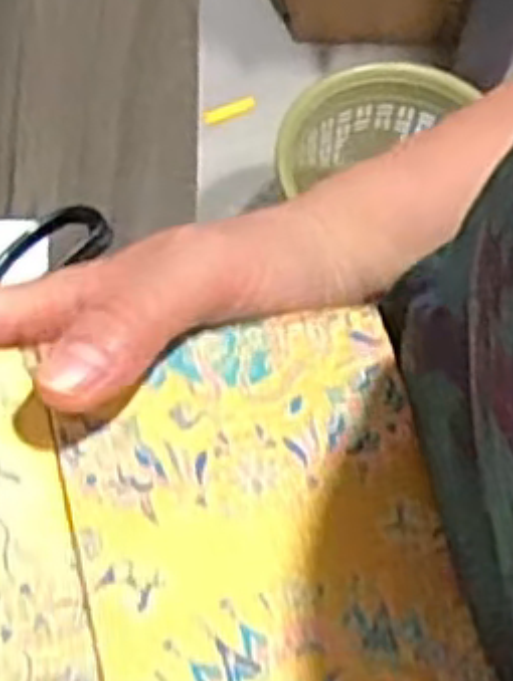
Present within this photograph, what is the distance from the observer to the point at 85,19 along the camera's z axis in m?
0.775

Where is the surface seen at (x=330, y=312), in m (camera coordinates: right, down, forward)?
(0.020, -0.008, 0.319)

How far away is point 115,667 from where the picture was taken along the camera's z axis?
26.1 cm

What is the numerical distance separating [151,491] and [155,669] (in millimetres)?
41

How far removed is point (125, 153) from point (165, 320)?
1.530 feet

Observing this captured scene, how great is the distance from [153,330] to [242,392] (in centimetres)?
3.2

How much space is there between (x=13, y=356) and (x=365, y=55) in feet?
4.791

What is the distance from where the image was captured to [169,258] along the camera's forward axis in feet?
0.961

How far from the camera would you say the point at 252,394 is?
30.1 centimetres

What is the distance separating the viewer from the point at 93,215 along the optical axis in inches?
26.98

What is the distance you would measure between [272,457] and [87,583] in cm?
5.5

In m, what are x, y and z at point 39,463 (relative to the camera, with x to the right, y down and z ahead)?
(-0.051, 0.028, 0.278)

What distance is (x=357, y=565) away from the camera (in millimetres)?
285

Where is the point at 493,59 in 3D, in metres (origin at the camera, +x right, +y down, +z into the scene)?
(0.330, -0.393, 1.639)

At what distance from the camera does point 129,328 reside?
27.8 centimetres

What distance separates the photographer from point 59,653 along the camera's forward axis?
25.9 cm

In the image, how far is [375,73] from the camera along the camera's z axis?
1.303 m
